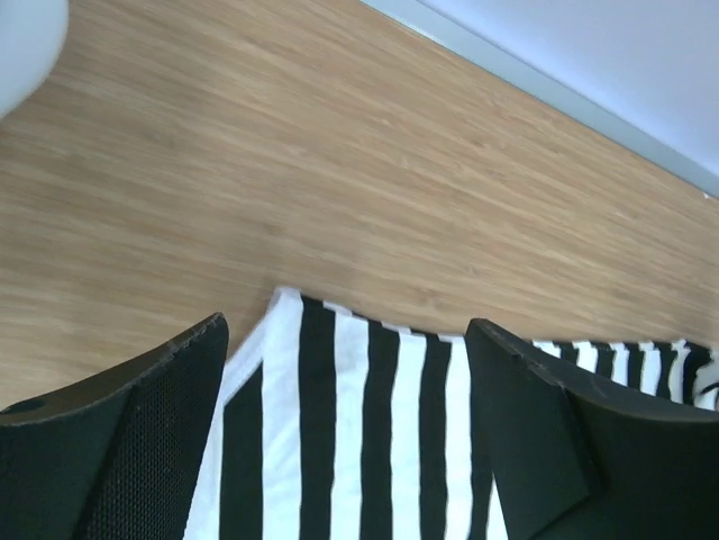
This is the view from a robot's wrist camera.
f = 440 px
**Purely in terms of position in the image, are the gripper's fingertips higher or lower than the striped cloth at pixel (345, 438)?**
higher

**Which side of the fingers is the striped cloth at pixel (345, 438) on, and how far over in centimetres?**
left 0.5

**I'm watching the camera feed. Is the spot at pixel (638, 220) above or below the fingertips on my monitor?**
above

